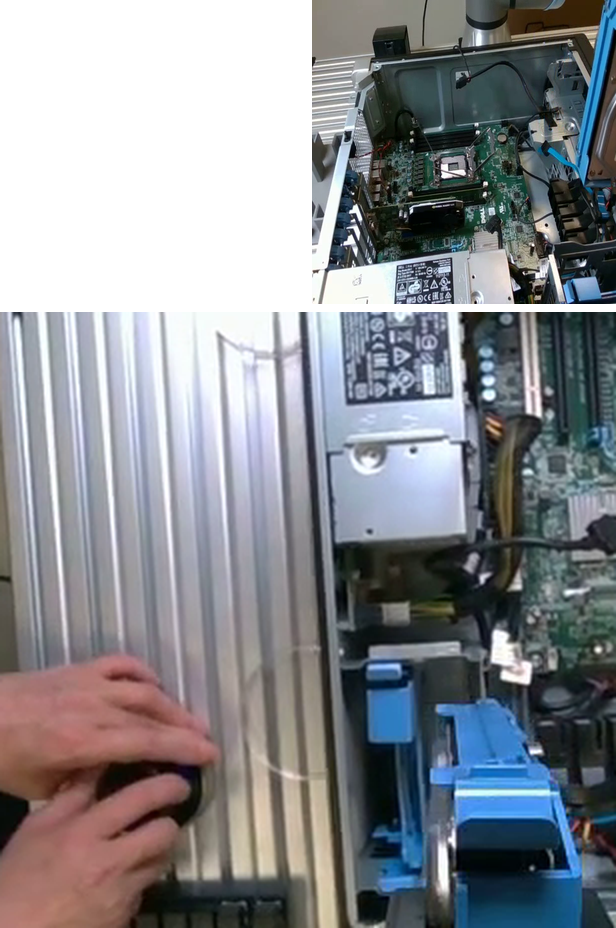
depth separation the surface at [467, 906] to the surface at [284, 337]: 43.6 centimeters
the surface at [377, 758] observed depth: 42.7 centimeters
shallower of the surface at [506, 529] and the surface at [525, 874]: The surface at [525, 874]
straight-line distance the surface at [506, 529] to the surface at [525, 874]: 33.3 centimeters
